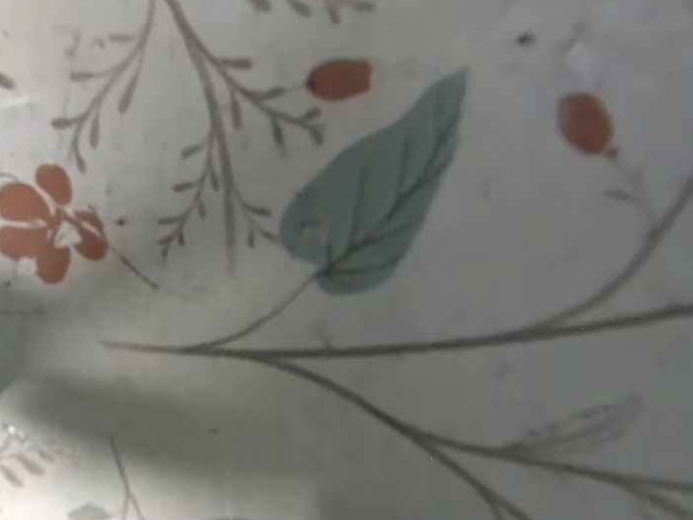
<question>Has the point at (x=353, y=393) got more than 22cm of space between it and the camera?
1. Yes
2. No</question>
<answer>2</answer>
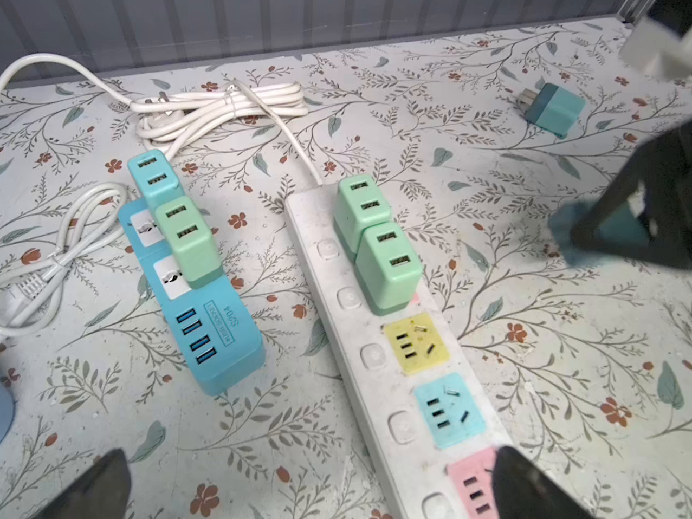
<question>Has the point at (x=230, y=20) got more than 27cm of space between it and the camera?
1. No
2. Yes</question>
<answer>2</answer>
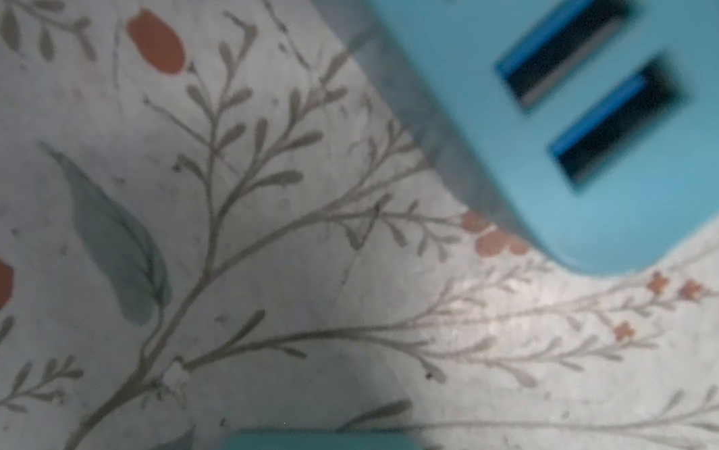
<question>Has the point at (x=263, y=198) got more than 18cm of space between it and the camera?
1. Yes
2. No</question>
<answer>2</answer>
